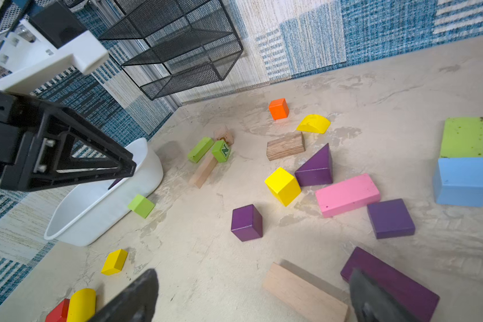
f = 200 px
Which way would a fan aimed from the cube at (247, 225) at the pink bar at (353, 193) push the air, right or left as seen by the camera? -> right
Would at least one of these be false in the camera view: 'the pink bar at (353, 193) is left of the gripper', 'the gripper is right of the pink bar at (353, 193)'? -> yes
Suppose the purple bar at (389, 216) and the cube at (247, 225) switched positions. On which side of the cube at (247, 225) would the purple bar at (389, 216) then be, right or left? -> left
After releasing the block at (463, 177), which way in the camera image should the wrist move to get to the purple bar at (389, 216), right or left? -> left
